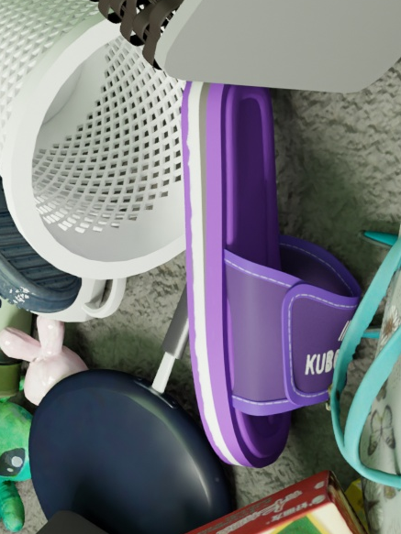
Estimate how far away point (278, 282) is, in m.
0.488
